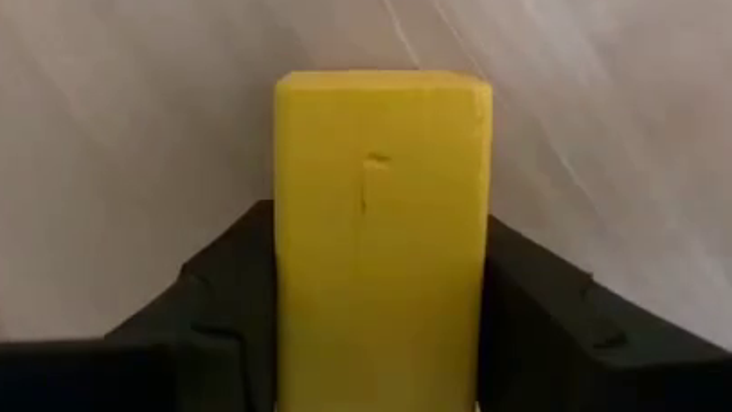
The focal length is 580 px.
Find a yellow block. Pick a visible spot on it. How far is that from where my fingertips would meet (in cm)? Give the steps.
Where the fingertips would meet: at (379, 222), depth: about 10.9 cm
Yellow block: at (382, 130), depth: about 7.8 cm
Forward = object depth - fingertip depth = 7.8 - 10.9 = -3.1 cm
Right of the fingertips: about -0.3 cm
Down from the fingertips: about -1.8 cm
Total distance = sqrt(forward^2 + right^2 + down^2) = sqrt((-3.1)^2 + (-0.3)^2 + (-1.8)^2) = 3.6 cm
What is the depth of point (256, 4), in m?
0.113
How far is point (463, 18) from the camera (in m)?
0.110
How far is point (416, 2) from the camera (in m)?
0.111
